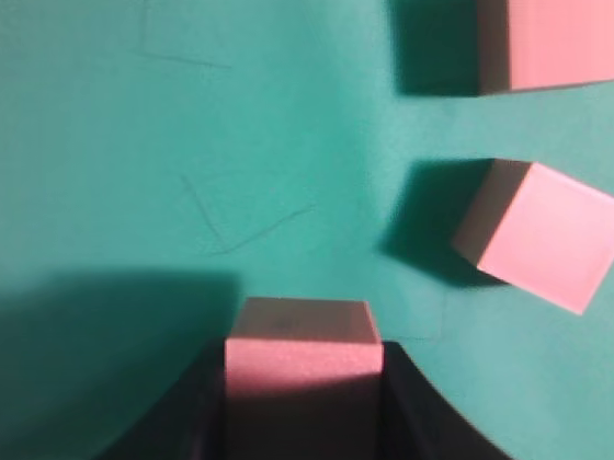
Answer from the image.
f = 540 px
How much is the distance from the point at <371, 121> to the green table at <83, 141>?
roughly 8.9 centimetres

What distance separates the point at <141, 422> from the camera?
roughly 8.4 centimetres

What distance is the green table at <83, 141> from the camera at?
roughly 16.6 centimetres

